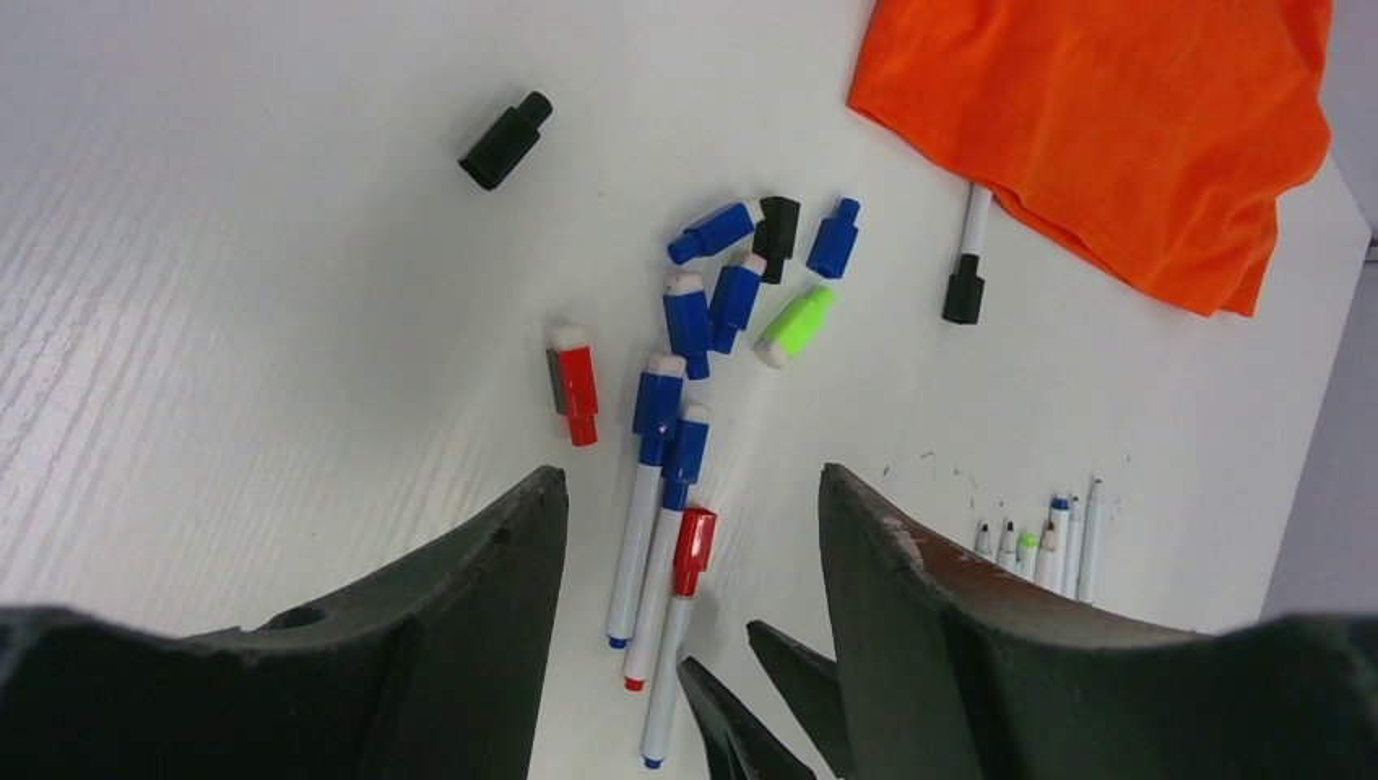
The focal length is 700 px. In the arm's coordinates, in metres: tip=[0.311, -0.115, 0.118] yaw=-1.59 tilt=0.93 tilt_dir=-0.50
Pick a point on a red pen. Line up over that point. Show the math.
Red pen: at (566, 356)
Going straight down, the gripper lands at: (525, 422)
Error right in the image ≈ 0.011 m
Error up in the image ≈ 0.022 m
Image right, in the arm's axes = (cos(yaw), sin(yaw)) = (cos(-1.59), sin(-1.59)) = (-0.019, -1.000)
Image up, in the arm's axes = (-sin(yaw), cos(yaw)) = (1.000, -0.019)
Move = error right × image right + error up × image up = 0.011 × (-0.019, -1.000) + 0.022 × (1.000, -0.019) = (0.022, -0.011) m
Target = tip + move = (0.311, -0.115) + (0.022, -0.011) = (0.333, -0.126) m
Length of the move = √(0.022² + (-0.011)²) = 0.025 m
Lined up before moving (within 0.02 m)? 0.025 ≥ 0.02, so no
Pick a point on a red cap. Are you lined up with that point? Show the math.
Red cap: at (696, 527)
Going straight down, the gripper lands at: (525, 422)
Error right in the image ≈ 0.064 m
Error up in the image ≈ -0.045 m
Image right, in the arm's axes = (cos(yaw), sin(yaw)) = (cos(-1.59), sin(-1.59)) = (-0.019, -1.000)
Image up, in the arm's axes = (-sin(yaw), cos(yaw)) = (1.000, -0.019)
Move = error right × image right + error up × image up = 0.064 × (-0.019, -1.000) + (-0.045) × (1.000, -0.019) = (-0.046, -0.063) m
Target = tip + move = (0.311, -0.115) + (-0.046, -0.063) = (0.265, -0.178) m
Length of the move = √((-0.046)² + (-0.063)²) = 0.078 m
Lined up (within 0.02 m)? 0.078 ≥ 0.02, so no
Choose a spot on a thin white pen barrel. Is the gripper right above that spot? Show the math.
Thin white pen barrel: at (639, 665)
Going straight down, the gripper lands at: (525, 422)
Error right in the image ≈ 0.043 m
Error up in the image ≈ -0.099 m
Image right, in the arm's axes = (cos(yaw), sin(yaw)) = (cos(-1.59), sin(-1.59)) = (-0.019, -1.000)
Image up, in the arm's axes = (-sin(yaw), cos(yaw)) = (1.000, -0.019)
Move = error right × image right + error up × image up = 0.043 × (-0.019, -1.000) + (-0.099) × (1.000, -0.019) = (-0.100, -0.041) m
Target = tip + move = (0.311, -0.115) + (-0.100, -0.041) = (0.211, -0.156) m
Length of the move = √((-0.100)² + (-0.041)²) = 0.108 m
Lined up (within 0.02 m)? 0.108 ≥ 0.02, so no
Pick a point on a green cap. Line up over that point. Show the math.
Green cap: at (787, 333)
Going straight down, the gripper lands at: (525, 422)
Error right in the image ≈ 0.104 m
Error up in the image ≈ 0.029 m
Image right, in the arm's axes = (cos(yaw), sin(yaw)) = (cos(-1.59), sin(-1.59)) = (-0.019, -1.000)
Image up, in the arm's axes = (-sin(yaw), cos(yaw)) = (1.000, -0.019)
Move = error right × image right + error up × image up = 0.104 × (-0.019, -1.000) + 0.029 × (1.000, -0.019) = (0.027, -0.105) m
Target = tip + move = (0.311, -0.115) + (0.027, -0.105) = (0.338, -0.220) m
Length of the move = √(0.027² + (-0.105)²) = 0.108 m
Lined up before moving (within 0.02 m)? 0.108 ≥ 0.02, so no
